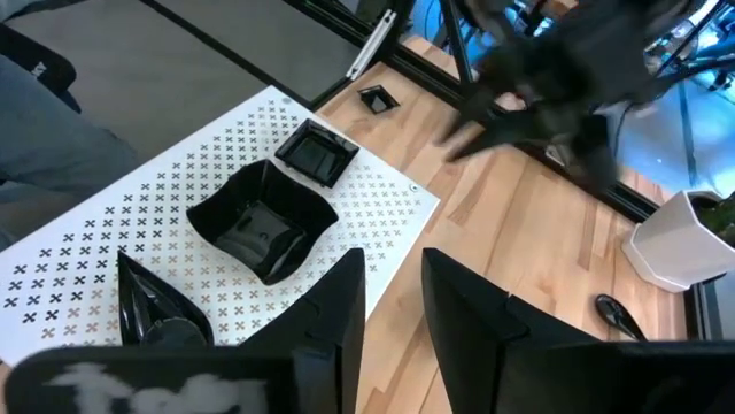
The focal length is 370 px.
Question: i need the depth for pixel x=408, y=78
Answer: About 80.3 centimetres

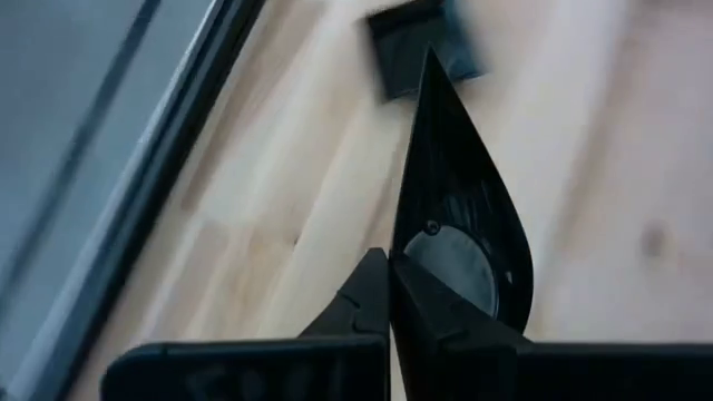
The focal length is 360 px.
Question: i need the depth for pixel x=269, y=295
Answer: About 21.7 centimetres

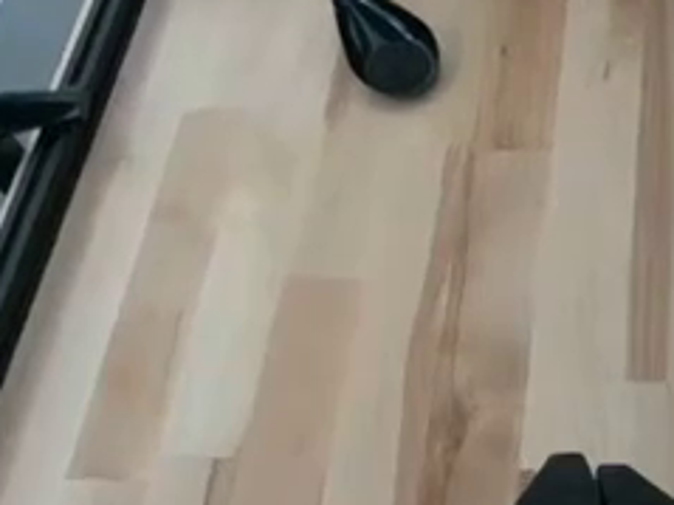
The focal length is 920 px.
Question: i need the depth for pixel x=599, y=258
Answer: About 42.7 centimetres

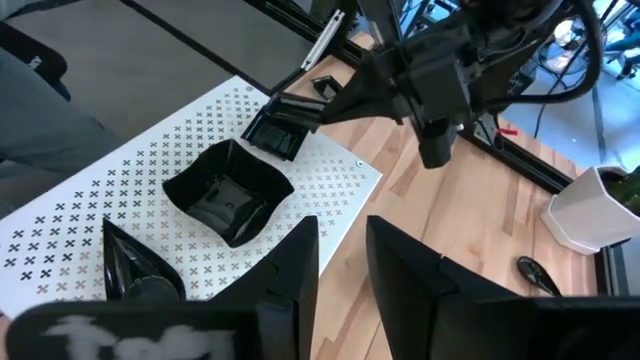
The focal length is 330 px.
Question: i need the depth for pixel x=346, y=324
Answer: About 43.5 centimetres

